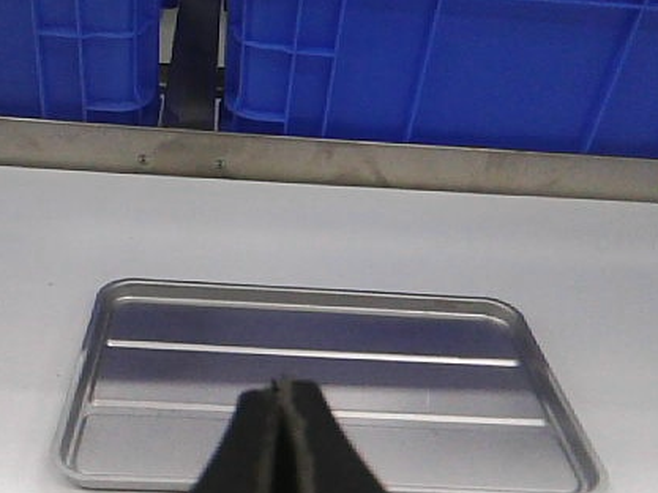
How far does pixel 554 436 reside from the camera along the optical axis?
1.250ft

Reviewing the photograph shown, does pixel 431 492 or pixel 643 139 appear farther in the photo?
pixel 643 139

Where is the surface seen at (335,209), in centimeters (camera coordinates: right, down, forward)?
(0.4, -2.7, 55.7)

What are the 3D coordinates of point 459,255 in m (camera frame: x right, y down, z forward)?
(0.086, 0.006, 0.521)

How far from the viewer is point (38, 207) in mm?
507

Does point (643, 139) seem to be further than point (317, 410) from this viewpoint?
Yes

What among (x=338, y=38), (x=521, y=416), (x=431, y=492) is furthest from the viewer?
(x=338, y=38)

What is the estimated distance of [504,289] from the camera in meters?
0.492

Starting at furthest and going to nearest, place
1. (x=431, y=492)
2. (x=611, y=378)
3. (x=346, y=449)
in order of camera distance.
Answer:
1. (x=611, y=378)
2. (x=431, y=492)
3. (x=346, y=449)

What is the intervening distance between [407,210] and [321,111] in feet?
0.317

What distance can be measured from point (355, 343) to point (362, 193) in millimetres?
189

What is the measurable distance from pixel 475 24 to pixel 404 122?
87 mm

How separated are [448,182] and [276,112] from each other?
0.470 feet

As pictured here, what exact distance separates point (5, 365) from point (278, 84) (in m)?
0.281

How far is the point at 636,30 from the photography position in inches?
21.54

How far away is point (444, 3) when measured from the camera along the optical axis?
52.2cm

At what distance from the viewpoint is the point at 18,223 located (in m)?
0.487

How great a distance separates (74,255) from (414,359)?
21.2cm

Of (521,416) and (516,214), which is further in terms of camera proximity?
(516,214)

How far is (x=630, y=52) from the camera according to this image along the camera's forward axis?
1.832 feet

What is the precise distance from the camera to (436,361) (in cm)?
41.6

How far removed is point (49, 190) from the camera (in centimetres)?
52.8

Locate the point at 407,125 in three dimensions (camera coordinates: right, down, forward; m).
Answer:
(0.058, -0.090, 0.584)
